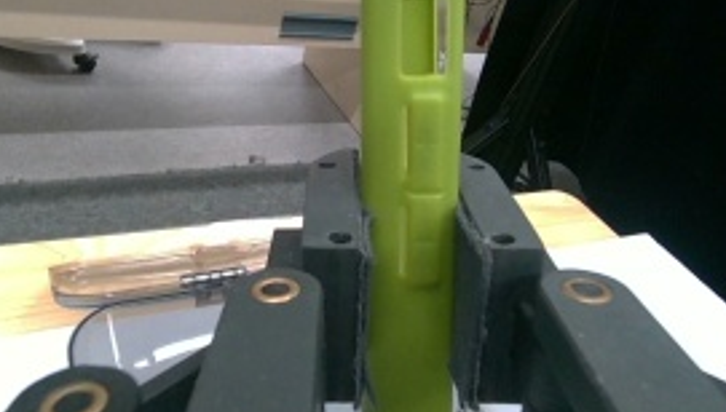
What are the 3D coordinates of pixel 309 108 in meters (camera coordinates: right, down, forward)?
(-0.180, -0.327, 1.913)

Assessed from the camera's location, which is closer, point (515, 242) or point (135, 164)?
point (515, 242)

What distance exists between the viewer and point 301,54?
2.218 m

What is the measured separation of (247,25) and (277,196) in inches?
17.17

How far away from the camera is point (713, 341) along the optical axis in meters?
0.476

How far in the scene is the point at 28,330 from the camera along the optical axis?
1.140 ft

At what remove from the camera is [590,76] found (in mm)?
1449

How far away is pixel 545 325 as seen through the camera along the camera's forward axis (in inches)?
2.83

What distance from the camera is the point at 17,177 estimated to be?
131.2cm

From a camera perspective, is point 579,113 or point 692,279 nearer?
point 692,279

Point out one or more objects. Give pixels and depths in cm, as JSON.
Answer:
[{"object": "green case", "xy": [411, 113], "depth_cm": 8.7}]

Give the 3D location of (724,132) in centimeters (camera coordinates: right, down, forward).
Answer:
(76.3, -15.8, 124.5)

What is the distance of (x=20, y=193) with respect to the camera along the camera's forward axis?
4.183 feet

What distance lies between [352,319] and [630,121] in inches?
60.56

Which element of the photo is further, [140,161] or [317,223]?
[140,161]

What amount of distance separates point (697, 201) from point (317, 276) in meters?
1.453

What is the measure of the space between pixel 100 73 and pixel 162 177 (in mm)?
571

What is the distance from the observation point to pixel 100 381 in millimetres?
61
